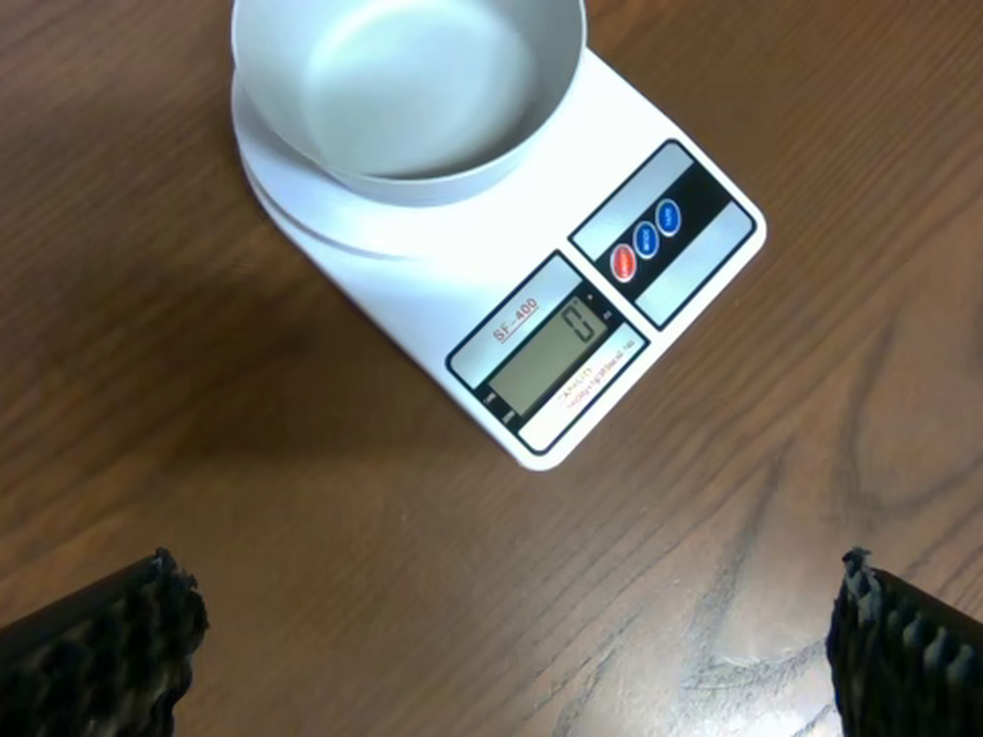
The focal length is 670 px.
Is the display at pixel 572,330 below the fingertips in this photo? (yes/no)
No
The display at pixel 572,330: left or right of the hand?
Right
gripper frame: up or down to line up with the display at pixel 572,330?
Down
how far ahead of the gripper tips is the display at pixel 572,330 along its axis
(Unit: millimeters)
181mm
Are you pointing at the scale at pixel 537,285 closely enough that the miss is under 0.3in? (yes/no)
No
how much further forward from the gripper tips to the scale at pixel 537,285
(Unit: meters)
0.189m
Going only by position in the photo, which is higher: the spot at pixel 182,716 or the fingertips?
The fingertips
